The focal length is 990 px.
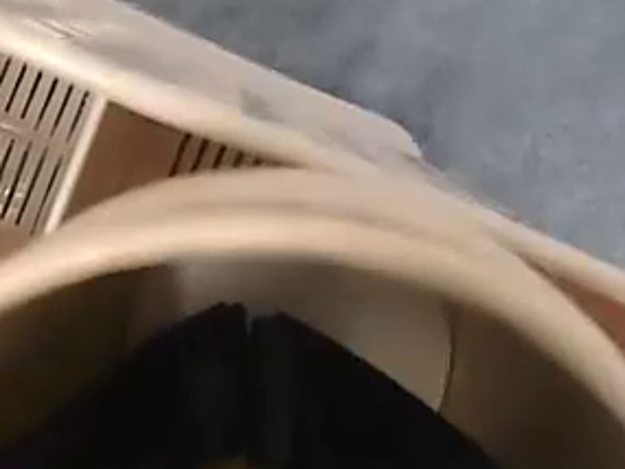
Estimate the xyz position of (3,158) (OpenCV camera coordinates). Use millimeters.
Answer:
(-77, -19, 246)

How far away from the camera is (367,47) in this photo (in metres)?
0.27

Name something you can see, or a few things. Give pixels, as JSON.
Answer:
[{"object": "paper cups", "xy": [553, 386]}]

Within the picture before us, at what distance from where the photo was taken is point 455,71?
270mm

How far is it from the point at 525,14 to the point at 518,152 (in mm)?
39

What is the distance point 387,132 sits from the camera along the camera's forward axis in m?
0.26

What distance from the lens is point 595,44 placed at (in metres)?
0.28

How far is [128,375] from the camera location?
0.381 feet

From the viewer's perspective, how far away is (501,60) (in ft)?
0.89

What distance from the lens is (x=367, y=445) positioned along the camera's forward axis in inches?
4.17

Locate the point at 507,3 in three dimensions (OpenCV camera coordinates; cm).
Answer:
(5.4, -6.5, 27.2)

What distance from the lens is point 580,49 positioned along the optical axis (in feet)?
0.90
